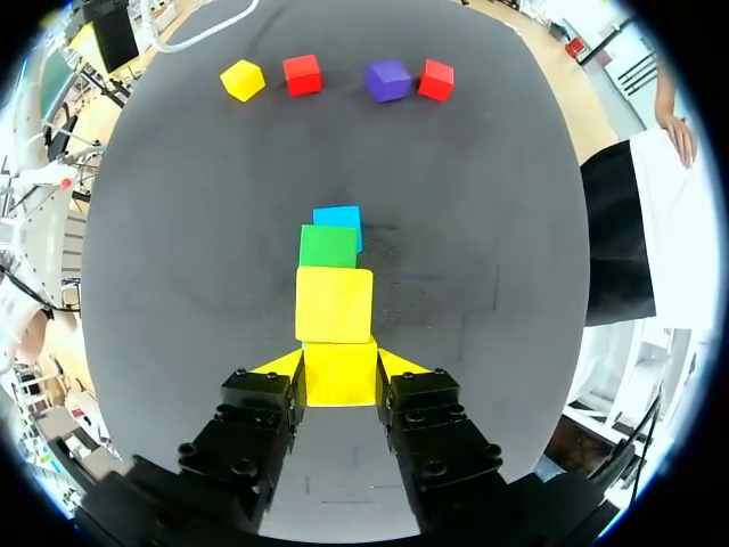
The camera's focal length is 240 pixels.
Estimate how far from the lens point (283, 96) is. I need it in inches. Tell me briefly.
Depth: 7.3 in.
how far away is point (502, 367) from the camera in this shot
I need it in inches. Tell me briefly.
About 7.1 in from the camera.
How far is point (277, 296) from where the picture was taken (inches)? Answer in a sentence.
I'd say 7.0 in.
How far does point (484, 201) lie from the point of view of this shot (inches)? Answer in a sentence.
It's 7.3 in away.
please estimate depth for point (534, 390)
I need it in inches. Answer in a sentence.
It's 7.1 in away.
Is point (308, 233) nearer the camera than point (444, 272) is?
yep
